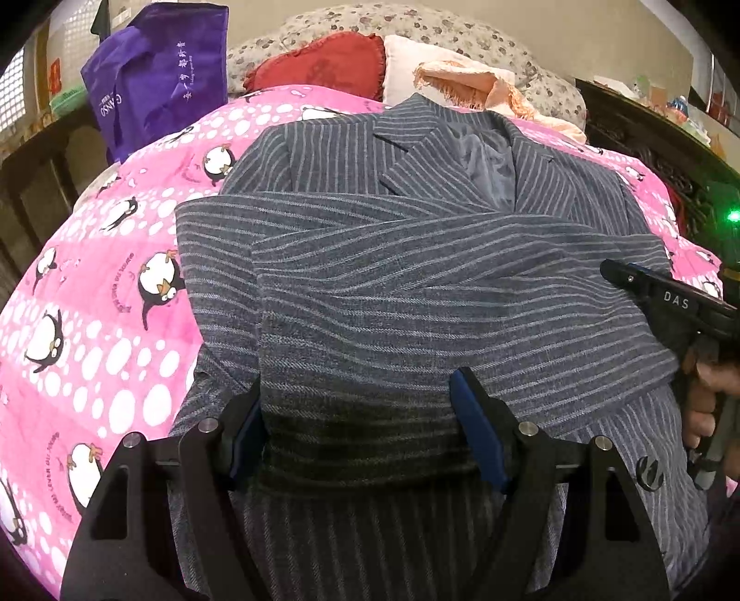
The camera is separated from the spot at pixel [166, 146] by 0.23 metres.
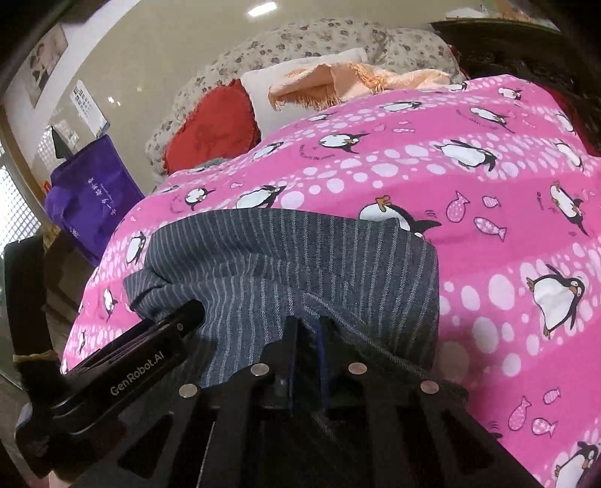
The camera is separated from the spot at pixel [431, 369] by 0.10 metres.
